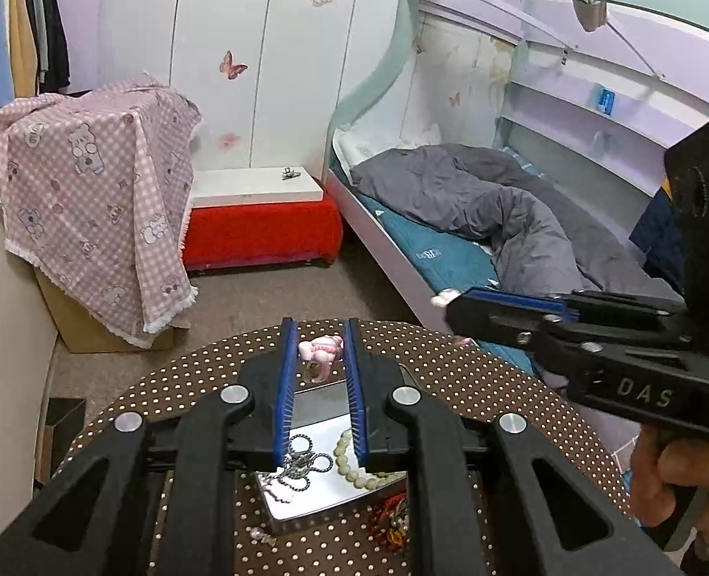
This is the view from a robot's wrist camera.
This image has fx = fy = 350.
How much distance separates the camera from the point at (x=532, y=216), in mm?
974 mm
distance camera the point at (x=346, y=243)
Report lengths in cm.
180.0 cm
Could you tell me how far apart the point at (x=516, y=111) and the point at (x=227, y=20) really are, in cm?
171.7 cm
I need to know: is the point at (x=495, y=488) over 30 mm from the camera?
Yes
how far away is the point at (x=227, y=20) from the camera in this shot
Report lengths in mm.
1053 mm
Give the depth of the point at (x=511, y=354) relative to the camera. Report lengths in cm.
81.5 cm
